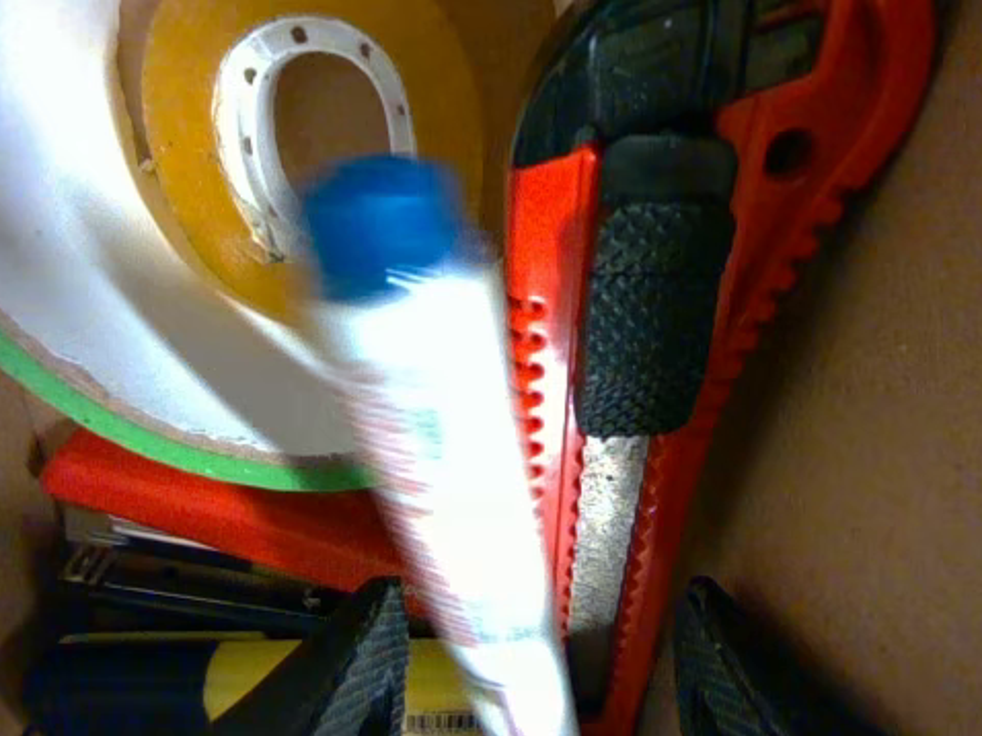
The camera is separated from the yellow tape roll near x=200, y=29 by 0.10 m.
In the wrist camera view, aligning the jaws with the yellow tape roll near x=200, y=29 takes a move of 0.05 m to the left and 0.07 m up.
